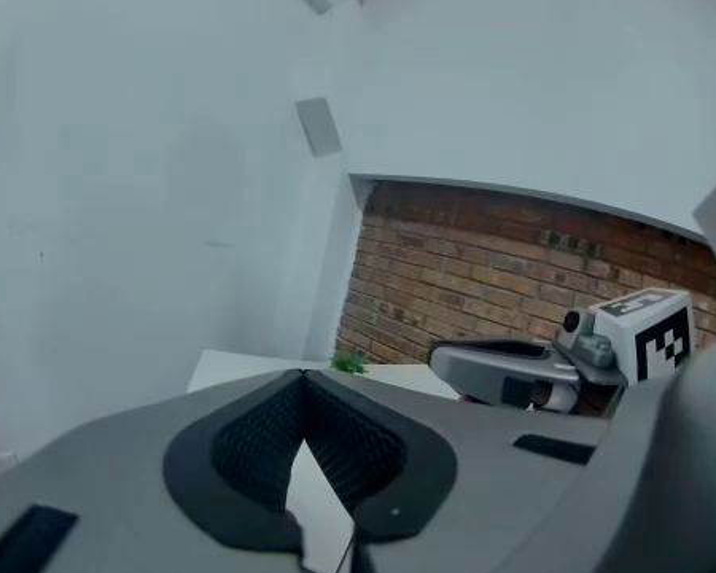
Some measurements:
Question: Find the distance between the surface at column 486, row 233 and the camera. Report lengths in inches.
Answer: I'd estimate 32.3 inches.

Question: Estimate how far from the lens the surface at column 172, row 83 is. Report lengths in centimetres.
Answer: The surface at column 172, row 83 sits about 35.9 centimetres away.

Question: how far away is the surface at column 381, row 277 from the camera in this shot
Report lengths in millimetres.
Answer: Roughly 1018 millimetres from the viewpoint.

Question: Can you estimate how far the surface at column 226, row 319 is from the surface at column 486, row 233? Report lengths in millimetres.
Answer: My estimate is 963 millimetres.

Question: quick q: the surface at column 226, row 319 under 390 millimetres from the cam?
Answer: no

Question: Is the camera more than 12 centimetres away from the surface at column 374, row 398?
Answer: no

